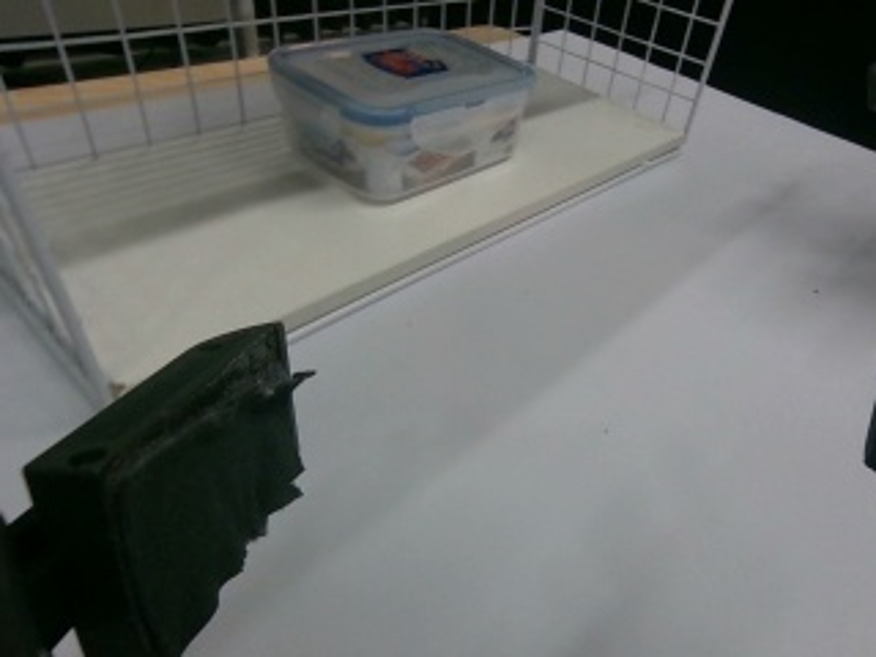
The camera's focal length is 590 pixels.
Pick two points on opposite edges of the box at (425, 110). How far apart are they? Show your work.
Actual size: about 12.6 cm
Edge pixels: (287, 132), (526, 95)
Apparent size = sqrt((526 - 287)^2 + (132 - 95)^2) = 242 px
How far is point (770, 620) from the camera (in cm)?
17.9
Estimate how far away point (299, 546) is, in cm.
17.4
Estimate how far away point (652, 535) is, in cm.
19.5
